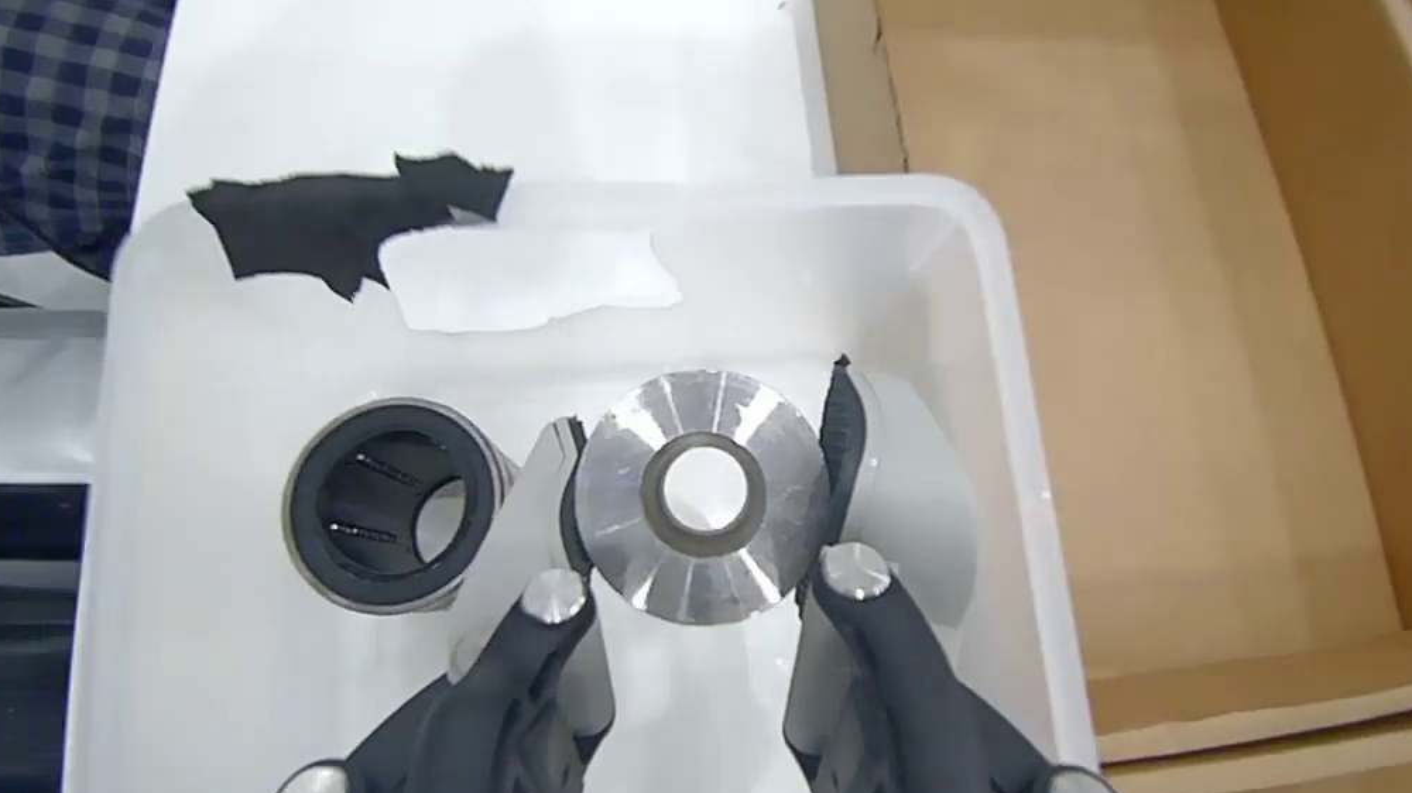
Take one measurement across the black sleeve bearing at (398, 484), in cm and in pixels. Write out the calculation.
Real span: about 5.1 cm
Opposite edges: (331, 602), (444, 407)
Span in pixels = sqrt((444 - 331)^2 + (602 - 407)^2) = 225 px
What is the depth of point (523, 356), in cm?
22.5
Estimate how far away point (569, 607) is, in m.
0.087
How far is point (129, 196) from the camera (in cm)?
35.3
